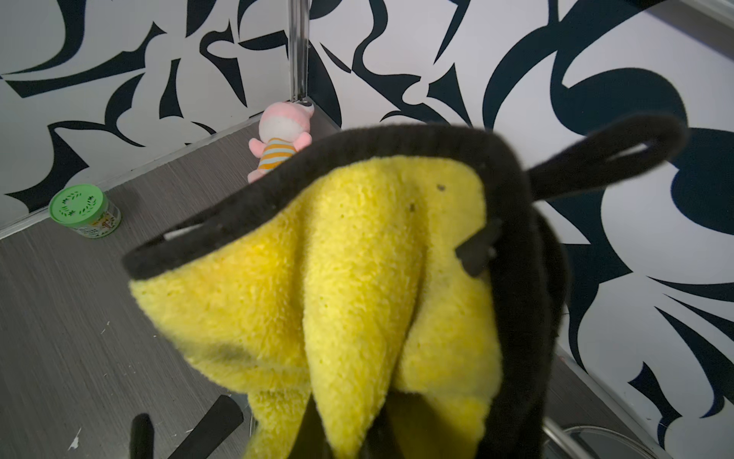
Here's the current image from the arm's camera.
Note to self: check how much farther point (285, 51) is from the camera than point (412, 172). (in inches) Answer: 19.7 in farther.
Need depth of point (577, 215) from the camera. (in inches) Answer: Maybe 14.2 in.
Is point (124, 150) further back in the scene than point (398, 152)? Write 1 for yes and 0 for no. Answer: 1
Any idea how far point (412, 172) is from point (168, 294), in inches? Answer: Looks like 2.7 in.
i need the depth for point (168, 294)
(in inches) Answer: Maybe 2.5 in.
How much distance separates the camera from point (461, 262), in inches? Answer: Roughly 2.7 in from the viewpoint.
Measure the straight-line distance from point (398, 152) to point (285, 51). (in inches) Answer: That's roughly 24.9 in.
